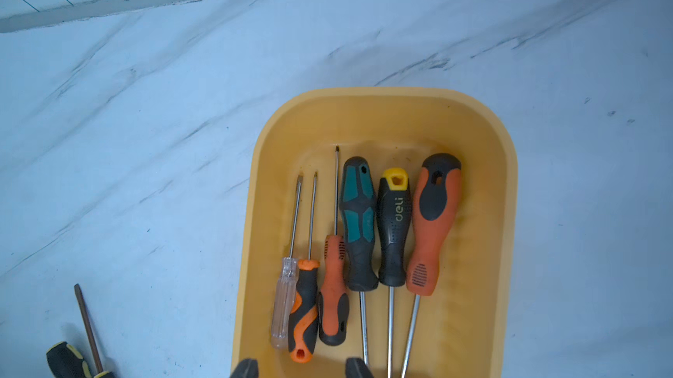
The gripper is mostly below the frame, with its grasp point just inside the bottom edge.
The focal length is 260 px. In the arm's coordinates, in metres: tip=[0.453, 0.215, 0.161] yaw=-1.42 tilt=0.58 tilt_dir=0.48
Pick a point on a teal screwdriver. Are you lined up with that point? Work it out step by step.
Teal screwdriver: at (356, 197)
Where the gripper would land: (333, 306)
Error right in the picture: about 0.018 m
Error up in the picture: about 0.078 m
Picture right, in the arm's axes = (cos(yaw), sin(yaw)) = (cos(-1.42), sin(-1.42)) = (0.150, -0.989)
Picture up, in the arm's axes = (-sin(yaw), cos(yaw)) = (0.989, 0.150)
Move = error right * picture right + error up * picture up = 0.018 * (0.150, -0.989) + 0.078 * (0.989, 0.150) = (0.080, -0.006) m
Target = tip + move = (0.453, 0.215) + (0.080, -0.006) = (0.533, 0.209) m
Distance to move = sqrt(0.080^2 + (-0.006)^2) = 0.080 m
Lined up (within 0.02 m)? 0.080 >= 0.02, so no
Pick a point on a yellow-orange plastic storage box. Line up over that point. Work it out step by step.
Yellow-orange plastic storage box: at (393, 125)
Where the gripper would land: (333, 306)
Error right in the picture: about 0.046 m
Error up in the picture: about 0.130 m
Picture right, in the arm's axes = (cos(yaw), sin(yaw)) = (cos(-1.42), sin(-1.42)) = (0.150, -0.989)
Picture up, in the arm's axes = (-sin(yaw), cos(yaw)) = (0.989, 0.150)
Move = error right * picture right + error up * picture up = 0.046 * (0.150, -0.989) + 0.130 * (0.989, 0.150) = (0.135, -0.026) m
Target = tip + move = (0.453, 0.215) + (0.135, -0.026) = (0.588, 0.189) m
Distance to move = sqrt(0.135^2 + (-0.026)^2) = 0.137 m
Lined up before the move (within 0.02 m)? 0.137 >= 0.02, so no
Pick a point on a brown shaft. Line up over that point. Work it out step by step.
Brown shaft: at (78, 293)
Where the gripper would land: (333, 306)
Error right in the picture: about -0.288 m
Error up in the picture: about -0.008 m (measured parallel to the ground, though from here the point appears above the landing spot)
Picture right, in the arm's axes = (cos(yaw), sin(yaw)) = (cos(-1.42), sin(-1.42)) = (0.150, -0.989)
Picture up, in the arm's axes = (-sin(yaw), cos(yaw)) = (0.989, 0.150)
Move = error right * picture right + error up * picture up = -0.288 * (0.150, -0.989) + (-0.008) * (0.989, 0.150) = (-0.051, 0.284) m
Target = tip + move = (0.453, 0.215) + (-0.051, 0.284) = (0.402, 0.499) m
Distance to move = sqrt((-0.051)^2 + 0.284^2) = 0.289 m
Lined up before the move (within 0.02 m)? 0.289 >= 0.02, so no
